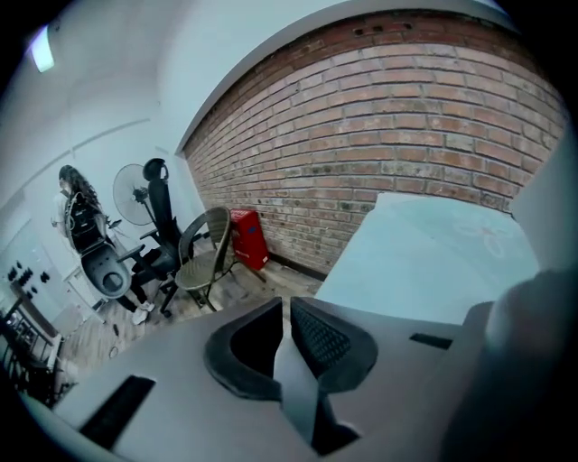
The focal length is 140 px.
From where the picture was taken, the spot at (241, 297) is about 106.0 centimeters away.
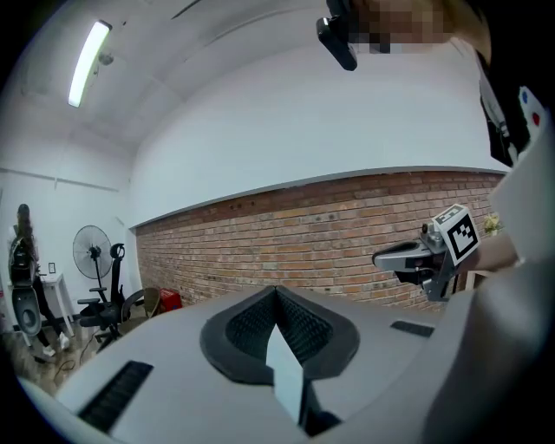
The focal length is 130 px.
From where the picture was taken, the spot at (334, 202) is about 79.1 centimeters away.
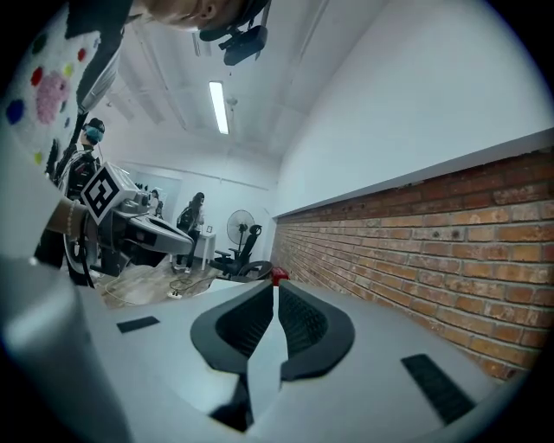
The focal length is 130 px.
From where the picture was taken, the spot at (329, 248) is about 105.1 centimeters away.
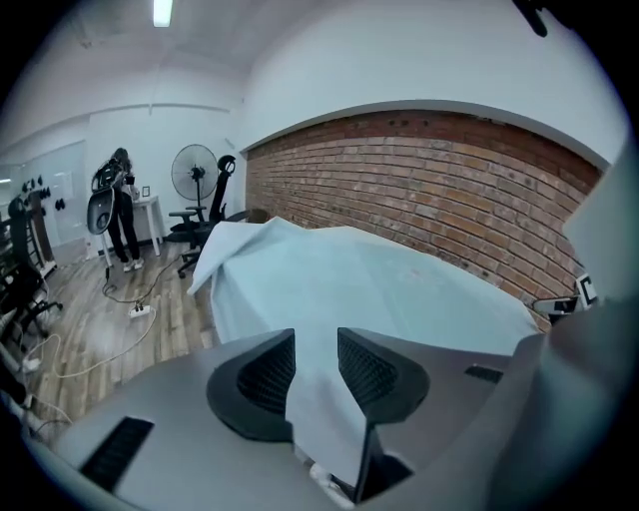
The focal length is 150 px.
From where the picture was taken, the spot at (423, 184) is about 63.2 centimeters away.
